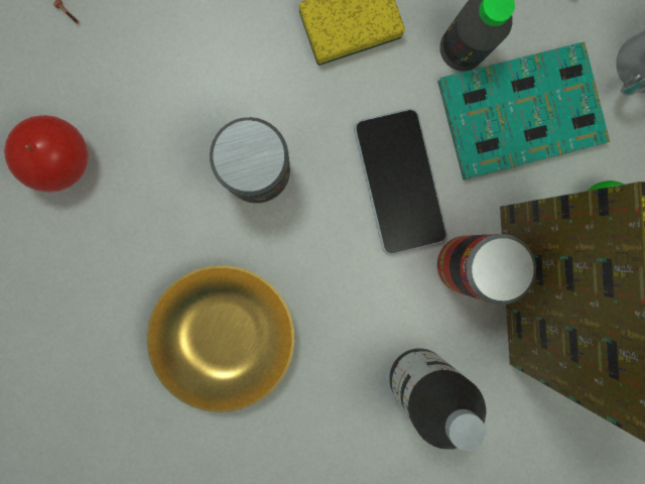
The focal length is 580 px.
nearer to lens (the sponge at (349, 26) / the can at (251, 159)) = the can
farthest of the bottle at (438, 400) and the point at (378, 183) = the point at (378, 183)
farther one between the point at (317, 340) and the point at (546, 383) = the point at (317, 340)
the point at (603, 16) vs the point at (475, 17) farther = the point at (603, 16)
